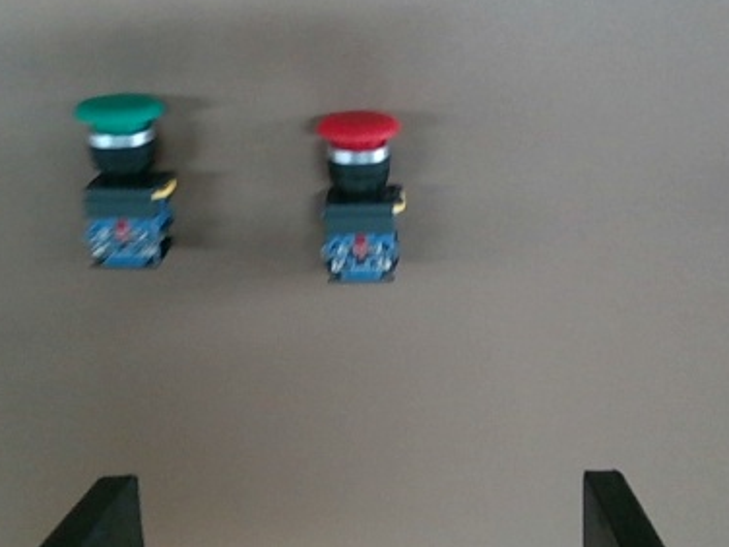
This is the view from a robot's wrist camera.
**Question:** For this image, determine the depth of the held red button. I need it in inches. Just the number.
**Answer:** not found

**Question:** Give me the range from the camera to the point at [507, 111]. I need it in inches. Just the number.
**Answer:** 14

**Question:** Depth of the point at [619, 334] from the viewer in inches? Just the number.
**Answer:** 16

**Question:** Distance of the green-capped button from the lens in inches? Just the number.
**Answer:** 14

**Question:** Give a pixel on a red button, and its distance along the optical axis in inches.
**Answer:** [361, 196], 14 in

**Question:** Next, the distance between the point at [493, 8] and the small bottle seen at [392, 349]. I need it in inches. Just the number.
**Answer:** no small bottle visible

